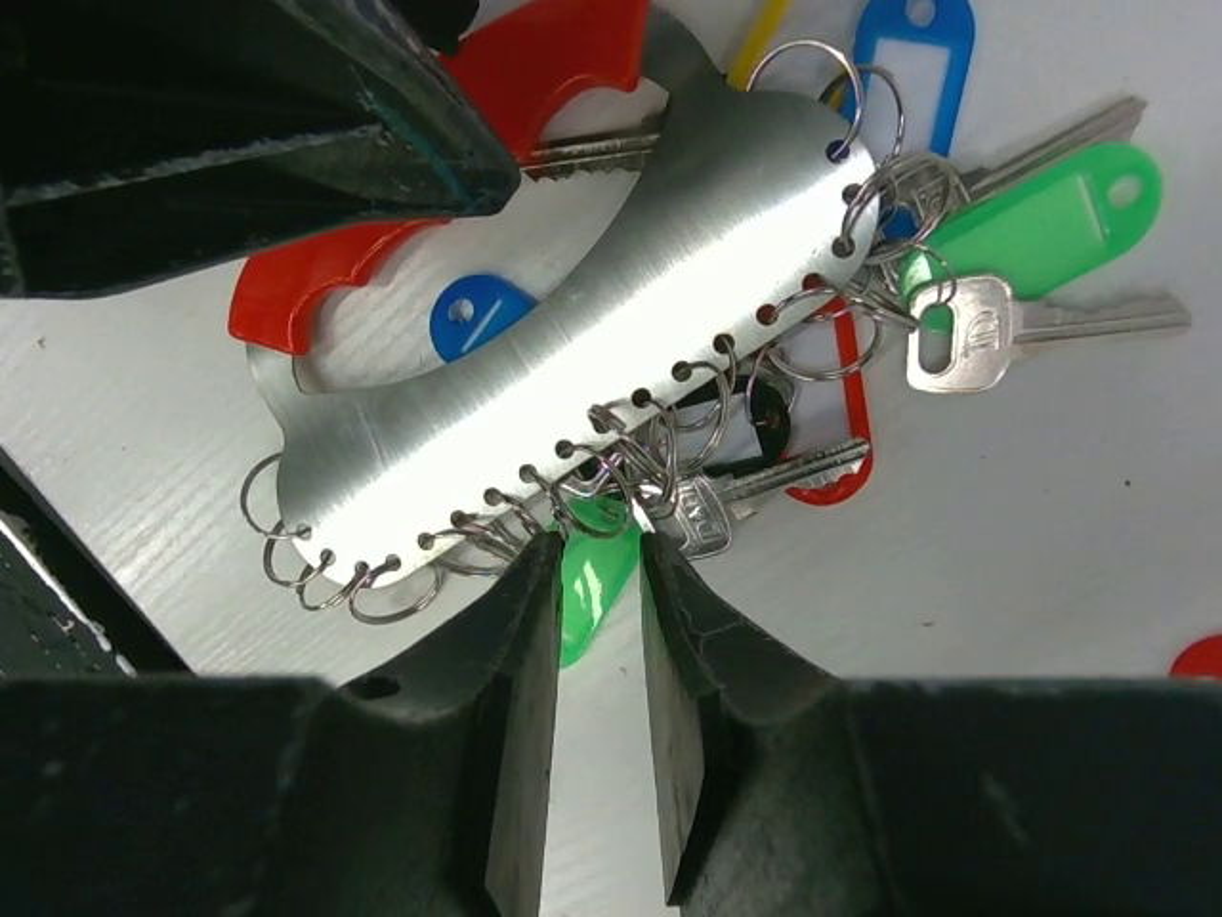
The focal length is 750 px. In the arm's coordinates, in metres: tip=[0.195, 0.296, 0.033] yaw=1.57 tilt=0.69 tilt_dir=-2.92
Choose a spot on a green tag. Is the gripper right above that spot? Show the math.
Green tag: pixel (596, 568)
Where the gripper would land: (619, 514)
Offset right in the image ≈ -0.006 m
Offset up in the image ≈ -0.014 m
Image right, in the arm's axes = (cos(yaw), sin(yaw)) = (cos(1.57), sin(1.57)) = (0.001, 1.000)
Image up, in the arm's axes = (-sin(yaw), cos(yaw)) = (-1.000, 0.001)
Move = offset right × image right + offset up × image up = -0.006 × (0.001, 1.000) + (-0.014) × (-1.000, 0.001) = (0.014, -0.006) m
Target = tip + move = (0.195, 0.296) + (0.014, -0.006) = (0.209, 0.290) m
Length of the move = √(0.014² + (-0.006)²) = 0.015 m
Lined up (within 0.02 m)? 0.015 < 0.02, so yes
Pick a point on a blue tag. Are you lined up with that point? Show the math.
Blue tag: pixel (478, 306)
Where the gripper would land: (619, 514)
Offset right in the image ≈ -0.031 m
Offset up in the image ≈ 0.047 m
Image right, in the arm's axes = (cos(yaw), sin(yaw)) = (cos(1.57), sin(1.57)) = (0.001, 1.000)
Image up, in the arm's axes = (-sin(yaw), cos(yaw)) = (-1.000, 0.001)
Move = offset right × image right + offset up × image up = -0.031 × (0.001, 1.000) + 0.047 × (-1.000, 0.001) = (-0.047, -0.031) m
Target = tip + move = (0.195, 0.296) + (-0.047, -0.031) = (0.148, 0.265) m
Length of the move = √((-0.047)² + (-0.031)²) = 0.056 m
Lined up (within 0.02 m)? 0.056 ≥ 0.02, so no
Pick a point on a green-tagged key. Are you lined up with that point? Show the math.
Green-tagged key: pixel (1089, 209)
Where the gripper would land: (619, 514)
Offset right in the image ≈ 0.090 m
Offset up in the image ≈ 0.065 m
Image right, in the arm's axes = (cos(yaw), sin(yaw)) = (cos(1.57), sin(1.57)) = (0.001, 1.000)
Image up, in the arm's axes = (-sin(yaw), cos(yaw)) = (-1.000, 0.001)
Move = offset right × image right + offset up × image up = 0.090 × (0.001, 1.000) + 0.065 × (-1.000, 0.001) = (-0.065, 0.090) m
Target = tip + move = (0.195, 0.296) + (-0.065, 0.090) = (0.130, 0.386) m
Length of the move = √((-0.065)² + 0.090²) = 0.111 m
Lined up (within 0.02 m)? 0.111 ≥ 0.02, so no
